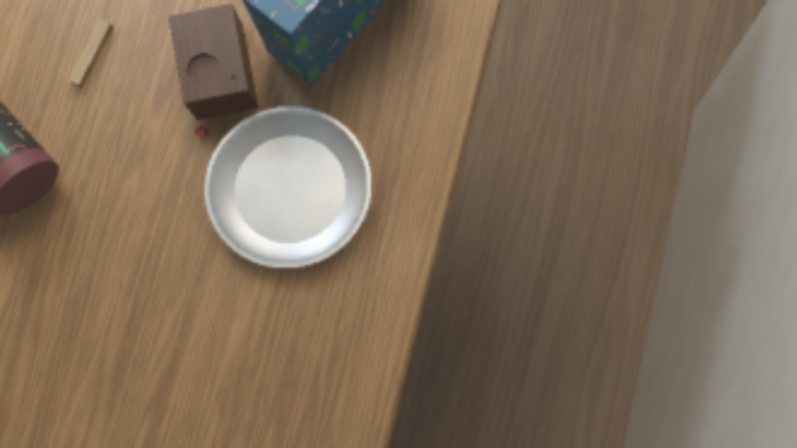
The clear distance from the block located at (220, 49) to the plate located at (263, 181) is 1.0 centimeters.
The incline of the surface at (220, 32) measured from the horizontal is 0 deg.
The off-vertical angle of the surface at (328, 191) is 90 deg.
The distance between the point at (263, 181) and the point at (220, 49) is 11.6 centimeters.
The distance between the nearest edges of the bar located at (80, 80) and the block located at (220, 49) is 6.1 centimeters.
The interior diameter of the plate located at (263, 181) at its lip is 13.5 centimeters.
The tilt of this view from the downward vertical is 13 deg.
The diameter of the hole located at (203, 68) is 2.7 centimeters.
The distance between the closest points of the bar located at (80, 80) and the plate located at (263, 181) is 13.7 centimeters.
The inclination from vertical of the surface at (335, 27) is 0 deg.
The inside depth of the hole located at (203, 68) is 0.6 centimeters.
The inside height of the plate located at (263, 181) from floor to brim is 1.1 centimeters.
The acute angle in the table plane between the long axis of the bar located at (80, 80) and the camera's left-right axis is 67 deg.
